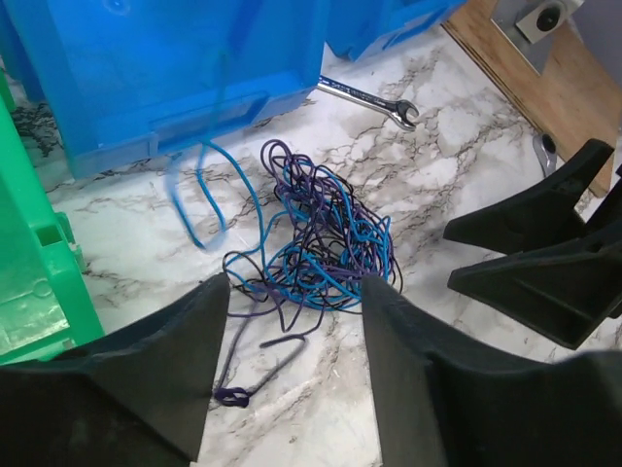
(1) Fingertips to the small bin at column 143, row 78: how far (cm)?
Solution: 19.0 cm.
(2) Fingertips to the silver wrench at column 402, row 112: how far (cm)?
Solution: 26.6 cm.
